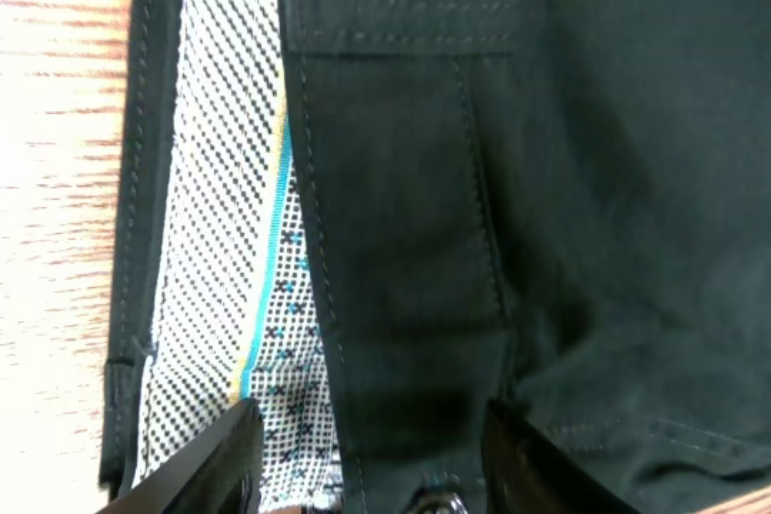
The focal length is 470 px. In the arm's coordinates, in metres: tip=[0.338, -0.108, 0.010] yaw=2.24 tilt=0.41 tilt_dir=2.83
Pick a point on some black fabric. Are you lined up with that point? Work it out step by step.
Black fabric: at (152, 43)
Where the gripper would land: (351, 389)
Error right in the picture: about -0.036 m
Error up in the picture: about 0.073 m
Picture right, in the arm's axes = (cos(yaw), sin(yaw)) = (cos(2.24), sin(2.24)) = (-0.620, 0.784)
Picture up, in the arm's axes = (-sin(yaw), cos(yaw)) = (-0.784, -0.620)
Move = error right * picture right + error up * picture up = -0.036 * (-0.620, 0.784) + 0.073 * (-0.784, -0.620) = (-0.035, -0.073) m
Goal = tip + move = (0.338, -0.108) + (-0.035, -0.073) = (0.303, -0.181) m
Length of the move = sqrt((-0.035)^2 + (-0.073)^2) = 0.081 m
Lined up (within 0.02 m)? 0.081 >= 0.02, so no
